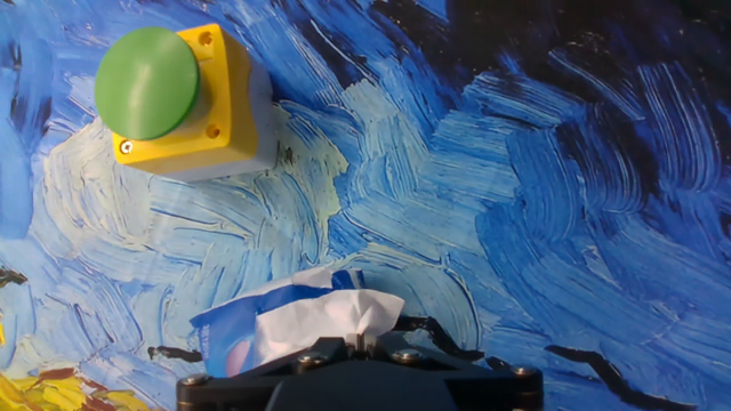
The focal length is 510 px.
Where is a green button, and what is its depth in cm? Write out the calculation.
Location: (149, 75)
Opposite edges: (147, 27), (147, 139)
Size in the image = 139 − 27 = 112 px
Physical size ≈ 5.8 cm
Distance from the camera = focal length × physical size / size in the image = 510 × 5.8 / 112 = 26.4 cm
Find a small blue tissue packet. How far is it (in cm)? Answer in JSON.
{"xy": [311, 306], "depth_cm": 24.7}
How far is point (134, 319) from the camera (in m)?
0.336
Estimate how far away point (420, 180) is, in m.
0.308
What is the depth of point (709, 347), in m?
0.262
